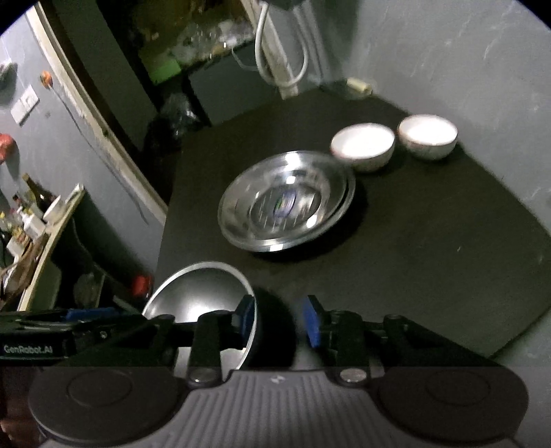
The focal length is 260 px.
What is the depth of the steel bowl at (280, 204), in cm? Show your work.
Real size ~ 16.6 cm
Edge pixels: (219, 225), (353, 174)
Size in the image = sqrt((353 - 219)**2 + (225 - 174)**2) = 143 px
Distance = focal length * real size / size in the image = 260 * 16.6 / 143 = 30.2 cm
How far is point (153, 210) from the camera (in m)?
1.06
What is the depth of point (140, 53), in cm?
139.6
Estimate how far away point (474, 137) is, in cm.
25.4
